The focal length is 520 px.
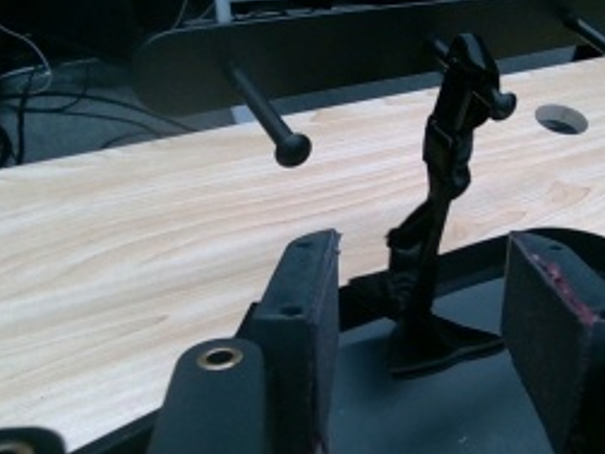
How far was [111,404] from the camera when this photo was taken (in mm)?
283

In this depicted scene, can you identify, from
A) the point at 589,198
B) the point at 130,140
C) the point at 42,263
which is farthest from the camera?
the point at 130,140

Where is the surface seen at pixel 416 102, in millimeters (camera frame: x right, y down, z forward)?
(107, -117, 482)

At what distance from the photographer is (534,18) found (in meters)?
0.180

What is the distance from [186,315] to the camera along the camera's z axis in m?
0.320

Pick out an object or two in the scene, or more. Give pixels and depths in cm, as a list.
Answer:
- thin upright post (452,183): 19.2 cm

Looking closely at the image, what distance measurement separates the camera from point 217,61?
0.145 m

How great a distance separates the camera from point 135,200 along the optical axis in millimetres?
391

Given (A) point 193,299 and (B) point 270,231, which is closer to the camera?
(A) point 193,299

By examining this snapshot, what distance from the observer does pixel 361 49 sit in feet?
0.524

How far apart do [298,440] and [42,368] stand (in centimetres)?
26.6

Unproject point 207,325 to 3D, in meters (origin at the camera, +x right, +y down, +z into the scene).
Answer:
(-0.055, 0.058, 0.315)

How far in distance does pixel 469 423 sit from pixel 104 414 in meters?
0.189

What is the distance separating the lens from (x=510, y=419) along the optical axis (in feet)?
0.858

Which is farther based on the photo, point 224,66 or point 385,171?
point 385,171

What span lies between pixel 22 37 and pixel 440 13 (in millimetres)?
1795

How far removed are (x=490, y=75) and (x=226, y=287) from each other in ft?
0.760

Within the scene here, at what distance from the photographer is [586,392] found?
0.228ft
